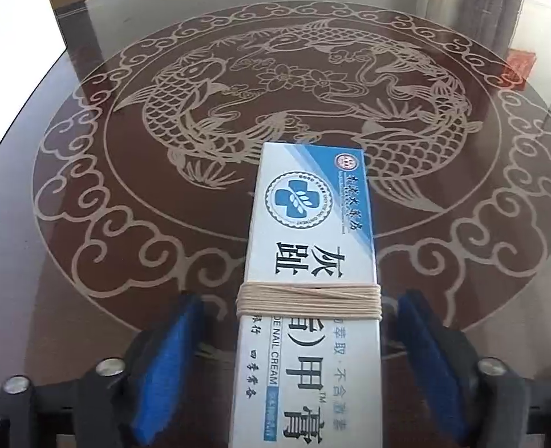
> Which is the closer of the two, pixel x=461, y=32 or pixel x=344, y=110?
Pixel x=344, y=110.
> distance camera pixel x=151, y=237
~14.8 cm.
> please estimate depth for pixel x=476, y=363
~7.1 cm.
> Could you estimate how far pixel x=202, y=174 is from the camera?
~16.7 cm.
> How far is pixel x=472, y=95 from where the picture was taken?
~19.6 cm.
